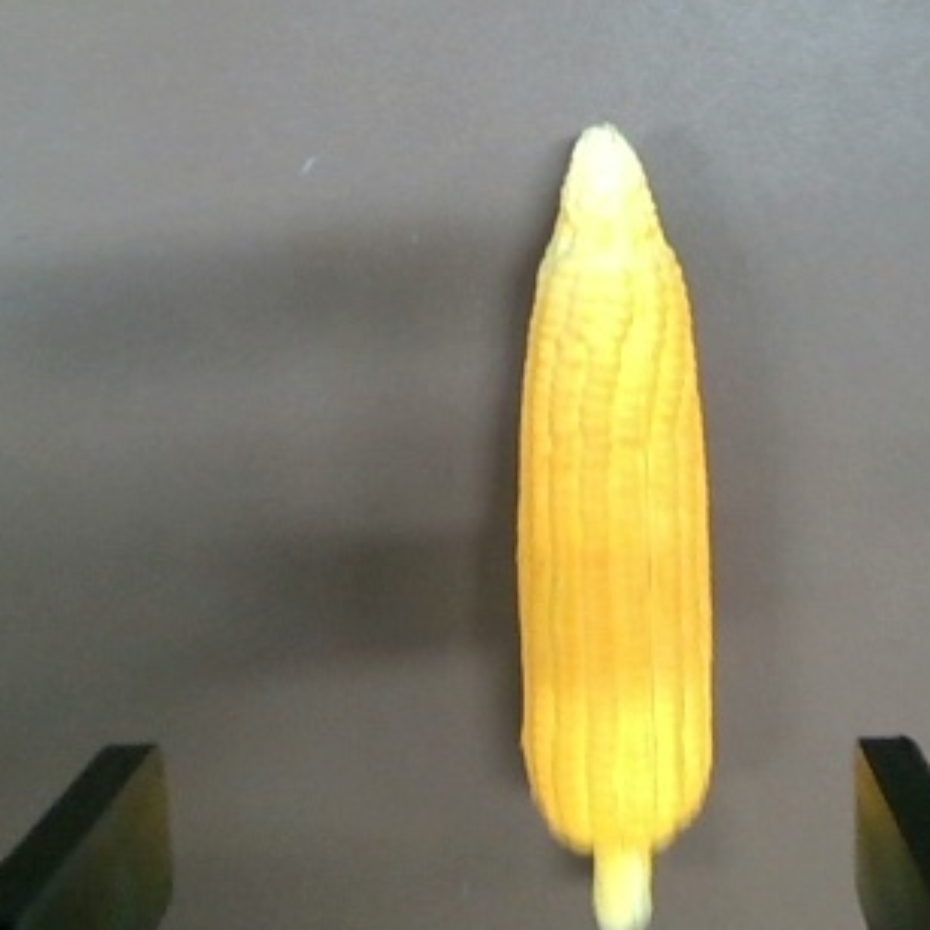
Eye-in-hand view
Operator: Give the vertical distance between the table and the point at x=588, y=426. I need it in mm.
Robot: Its height is 41 mm.
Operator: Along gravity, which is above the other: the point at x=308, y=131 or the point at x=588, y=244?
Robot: It's the point at x=588, y=244.
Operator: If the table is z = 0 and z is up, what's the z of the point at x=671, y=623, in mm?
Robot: It's 40 mm up.
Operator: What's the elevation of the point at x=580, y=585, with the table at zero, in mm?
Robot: Its height is 43 mm.
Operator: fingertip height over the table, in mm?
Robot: I'd estimate 150 mm.
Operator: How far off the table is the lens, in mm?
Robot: The camera is at 302 mm.
